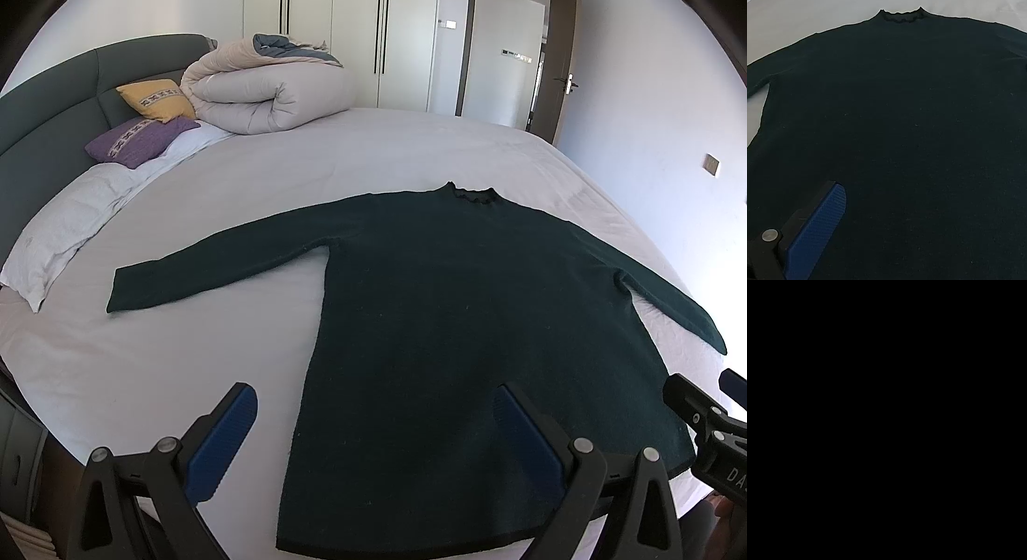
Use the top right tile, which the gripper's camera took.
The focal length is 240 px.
The range from the camera to the single dark green sweater at x=912, y=113 is 39 cm.
The camera's distance to the spot at pixel x=804, y=158 comes out to 37 cm.
A straight line from the spot at pixel x=804, y=158 to the single dark green sweater at x=912, y=113 would be 19 cm long.
The direct distance between the spot at pixel x=952, y=166 and the spot at pixel x=937, y=101 works out to 13 cm.
Of the spot at pixel x=952, y=166 and the spot at pixel x=888, y=76, the shallower in depth is the spot at pixel x=952, y=166.
From the camera, the spot at pixel x=785, y=197 is more distant than the spot at pixel x=926, y=246 by 8 cm.
